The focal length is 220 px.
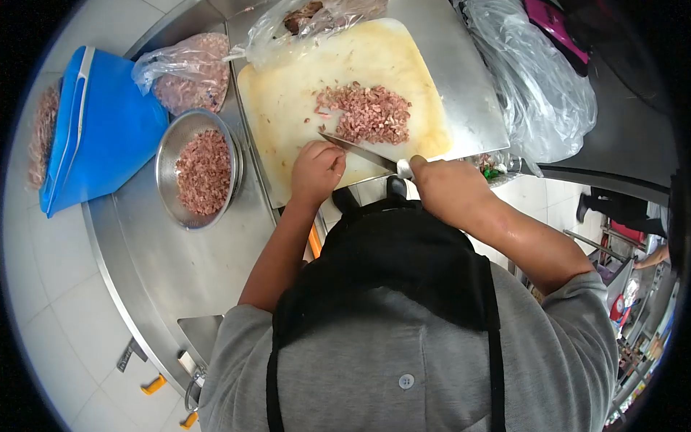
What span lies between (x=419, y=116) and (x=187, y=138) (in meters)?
0.513

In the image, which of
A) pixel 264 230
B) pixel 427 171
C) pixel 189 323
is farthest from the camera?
pixel 189 323

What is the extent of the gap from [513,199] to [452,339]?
160.3cm

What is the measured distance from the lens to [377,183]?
124.1 cm

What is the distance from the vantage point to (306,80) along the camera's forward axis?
15.27 inches

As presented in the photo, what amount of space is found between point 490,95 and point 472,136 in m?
0.133

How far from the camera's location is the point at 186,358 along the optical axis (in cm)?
59.2

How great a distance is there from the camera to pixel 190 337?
606mm

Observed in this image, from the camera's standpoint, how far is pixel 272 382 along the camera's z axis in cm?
15.0

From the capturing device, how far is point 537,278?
0.202 metres

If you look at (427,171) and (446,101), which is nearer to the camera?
(427,171)

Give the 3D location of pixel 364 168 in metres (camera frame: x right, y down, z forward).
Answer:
(0.037, -0.092, 0.424)

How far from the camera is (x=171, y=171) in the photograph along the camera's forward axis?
40.7cm

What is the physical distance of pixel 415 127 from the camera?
0.400 m

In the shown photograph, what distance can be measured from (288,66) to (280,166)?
0.220 meters

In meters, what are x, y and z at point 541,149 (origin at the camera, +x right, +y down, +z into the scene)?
(0.544, -0.194, 0.419)

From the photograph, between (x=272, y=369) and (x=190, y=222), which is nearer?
(x=272, y=369)

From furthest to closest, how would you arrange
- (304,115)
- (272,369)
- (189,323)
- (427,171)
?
(189,323) → (304,115) → (427,171) → (272,369)

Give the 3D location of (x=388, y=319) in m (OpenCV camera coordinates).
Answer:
(0.042, 0.101, 0.198)

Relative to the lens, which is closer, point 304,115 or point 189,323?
point 304,115

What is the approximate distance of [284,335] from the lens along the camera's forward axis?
0.200m

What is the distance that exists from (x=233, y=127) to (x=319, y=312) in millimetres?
448

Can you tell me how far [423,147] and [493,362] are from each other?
38.7 centimetres
